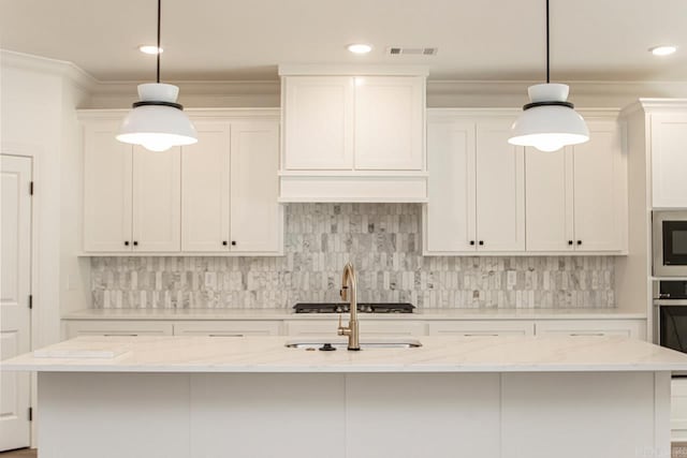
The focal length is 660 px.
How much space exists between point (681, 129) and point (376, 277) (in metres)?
2.44

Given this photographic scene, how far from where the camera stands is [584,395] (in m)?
2.82

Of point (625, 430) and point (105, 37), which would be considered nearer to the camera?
point (625, 430)

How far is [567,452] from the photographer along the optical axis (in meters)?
2.82

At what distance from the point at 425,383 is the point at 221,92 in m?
3.24

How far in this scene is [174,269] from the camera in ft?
17.1

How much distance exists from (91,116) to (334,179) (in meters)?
1.89

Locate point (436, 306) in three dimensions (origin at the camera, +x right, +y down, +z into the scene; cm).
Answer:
(73, 61, 519)

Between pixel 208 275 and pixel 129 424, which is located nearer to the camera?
pixel 129 424

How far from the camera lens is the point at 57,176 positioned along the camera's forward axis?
4617mm

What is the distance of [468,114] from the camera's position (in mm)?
4906

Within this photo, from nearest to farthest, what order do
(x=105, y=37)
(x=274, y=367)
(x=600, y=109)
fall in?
(x=274, y=367), (x=105, y=37), (x=600, y=109)

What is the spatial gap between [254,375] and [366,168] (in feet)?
7.28

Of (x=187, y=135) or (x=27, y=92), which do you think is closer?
(x=187, y=135)

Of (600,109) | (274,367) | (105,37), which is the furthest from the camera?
(600,109)

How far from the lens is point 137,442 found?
111 inches

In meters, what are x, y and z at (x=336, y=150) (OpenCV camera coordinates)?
(-0.05, -0.56, 4.70)

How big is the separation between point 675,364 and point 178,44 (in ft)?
11.0

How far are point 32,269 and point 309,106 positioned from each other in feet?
7.25

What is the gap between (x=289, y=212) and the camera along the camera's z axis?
17.0 feet

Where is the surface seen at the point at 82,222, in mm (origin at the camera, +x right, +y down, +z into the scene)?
(-1952, -48, 4922)

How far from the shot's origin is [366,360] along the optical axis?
265 cm

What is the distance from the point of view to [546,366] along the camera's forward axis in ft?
8.44
